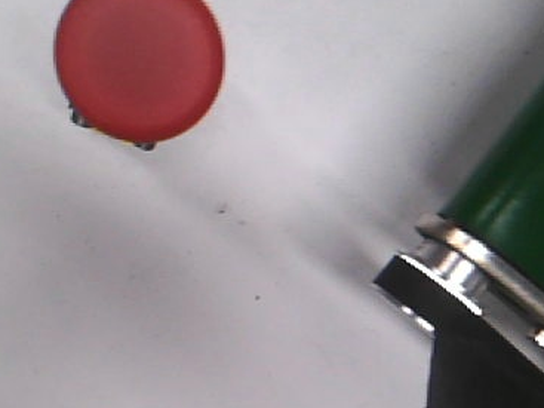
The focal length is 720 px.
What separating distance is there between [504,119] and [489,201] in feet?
0.261

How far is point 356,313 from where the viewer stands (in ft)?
0.849

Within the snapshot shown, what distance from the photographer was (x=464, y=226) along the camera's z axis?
191 mm

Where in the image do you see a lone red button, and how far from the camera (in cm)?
[140,54], 15.9 cm

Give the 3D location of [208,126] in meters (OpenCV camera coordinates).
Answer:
(-0.021, -0.026, 0.240)

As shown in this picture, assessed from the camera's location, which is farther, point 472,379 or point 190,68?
point 190,68

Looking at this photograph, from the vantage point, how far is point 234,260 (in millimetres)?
247

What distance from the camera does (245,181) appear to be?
0.245m

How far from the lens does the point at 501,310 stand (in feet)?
0.646

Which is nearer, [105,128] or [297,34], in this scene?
[105,128]

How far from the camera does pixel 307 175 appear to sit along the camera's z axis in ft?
0.818

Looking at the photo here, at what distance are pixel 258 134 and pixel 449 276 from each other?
8.5 cm

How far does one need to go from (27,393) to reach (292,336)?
93 mm

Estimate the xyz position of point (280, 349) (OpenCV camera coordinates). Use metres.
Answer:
(0.003, 0.051, 0.255)

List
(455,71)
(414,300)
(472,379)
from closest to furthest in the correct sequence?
(472,379), (414,300), (455,71)

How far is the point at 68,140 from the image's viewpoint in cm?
23.1

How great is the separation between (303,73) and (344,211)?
0.160ft

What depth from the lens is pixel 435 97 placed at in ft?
0.838
